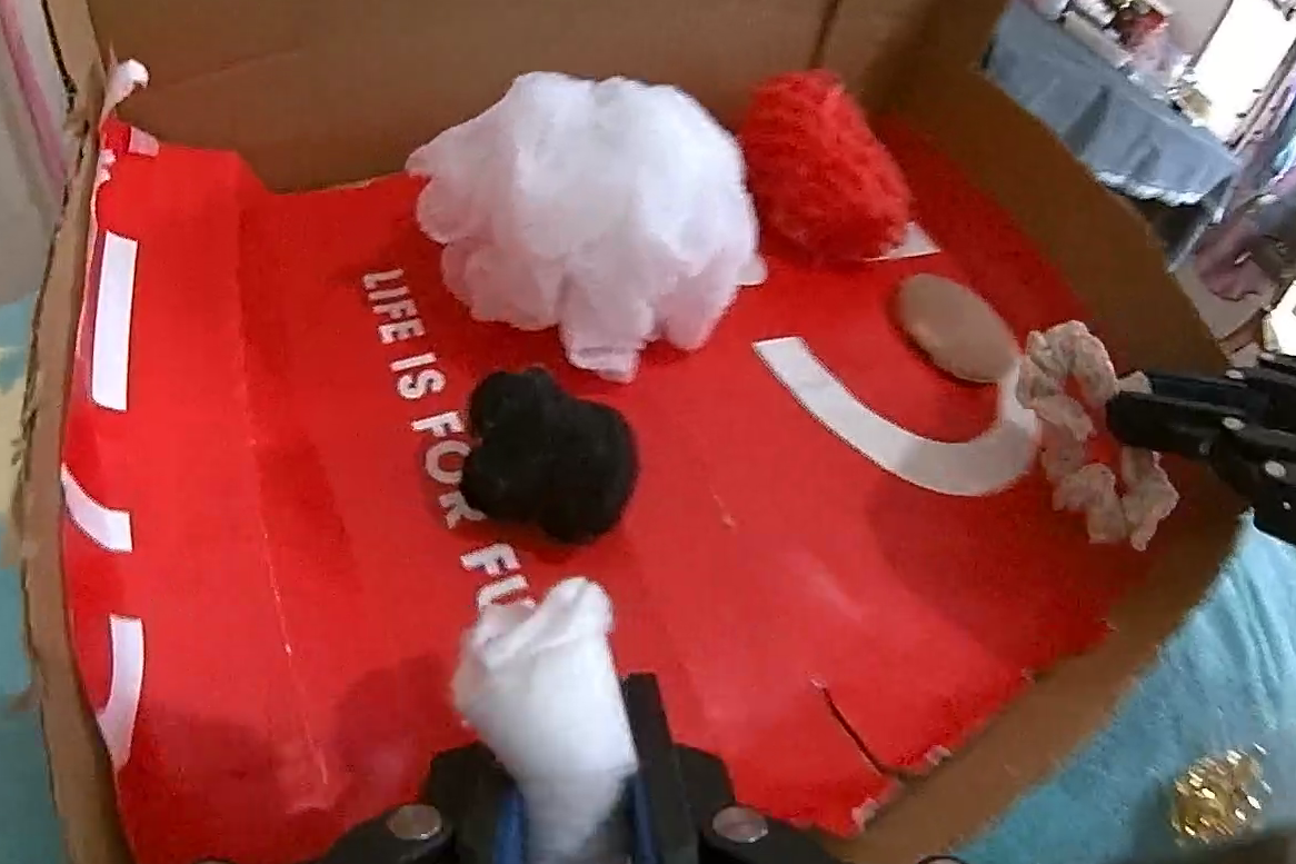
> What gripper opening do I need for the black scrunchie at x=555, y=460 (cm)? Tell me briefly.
3.9 cm or so.
